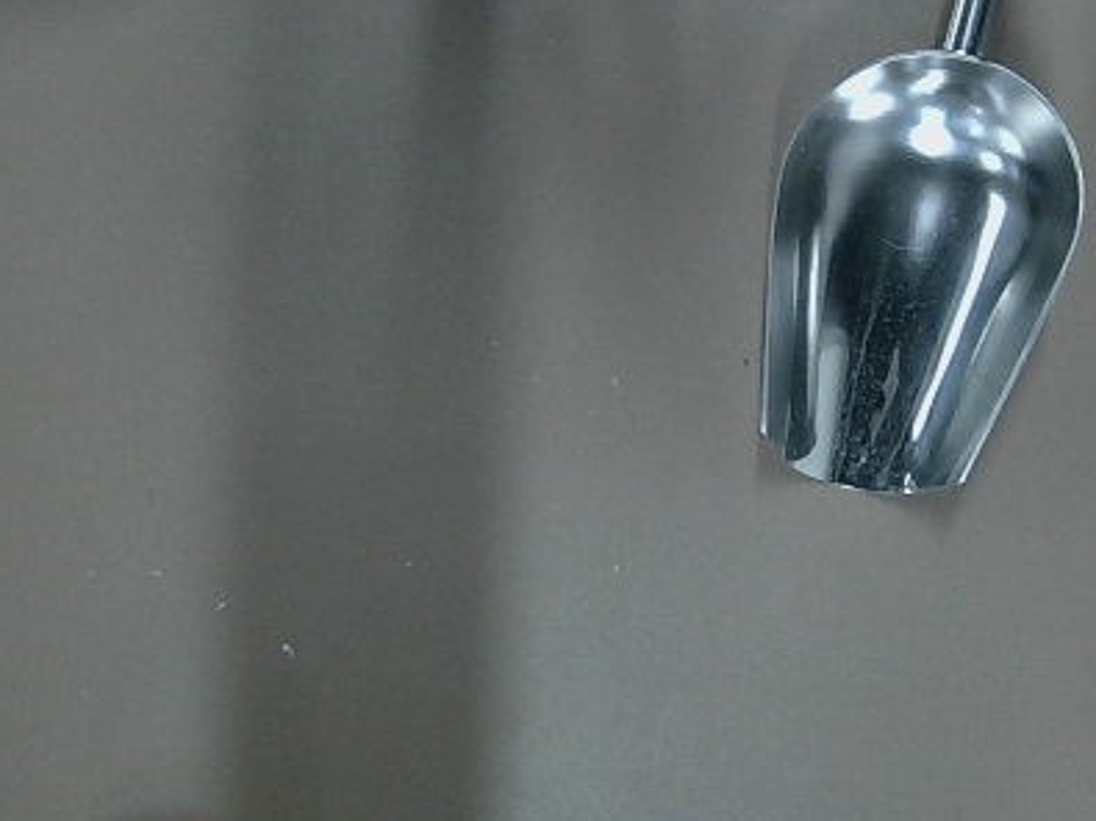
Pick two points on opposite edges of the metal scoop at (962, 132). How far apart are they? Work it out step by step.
Actual size ≈ 8.2 cm
Edge pixels: (842, 85), (1080, 178)
Size in pixels = √((1080 - 842)² + (178 - 85)²) = 256 px
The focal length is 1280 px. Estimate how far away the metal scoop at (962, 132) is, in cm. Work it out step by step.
Depth = focal length · actual size / size in pixels = 1280 · 8.2 / 256 = 41.0 cm
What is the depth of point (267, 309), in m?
0.44
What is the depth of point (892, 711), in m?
0.44
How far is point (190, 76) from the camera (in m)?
0.45
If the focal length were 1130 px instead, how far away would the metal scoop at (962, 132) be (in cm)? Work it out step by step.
Depth = focal length · actual size / size in pixels = 1130 · 8.2 / 256 = 36.2 cm
